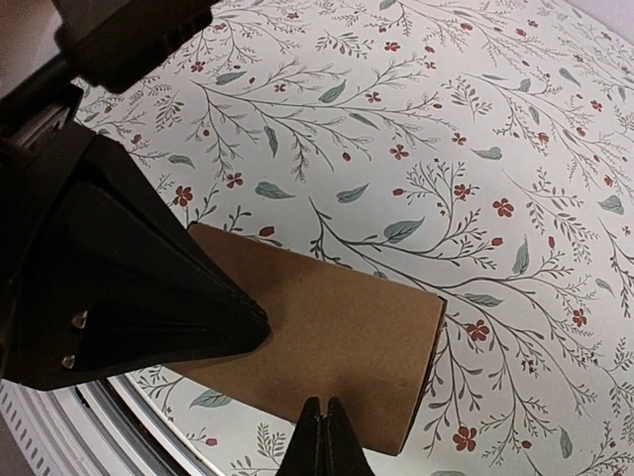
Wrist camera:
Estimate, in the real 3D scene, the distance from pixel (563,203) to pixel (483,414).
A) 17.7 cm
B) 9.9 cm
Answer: A
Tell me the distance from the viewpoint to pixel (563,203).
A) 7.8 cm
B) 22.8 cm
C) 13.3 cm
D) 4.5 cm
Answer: B
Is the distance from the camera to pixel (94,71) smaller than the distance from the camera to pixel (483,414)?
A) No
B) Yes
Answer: B
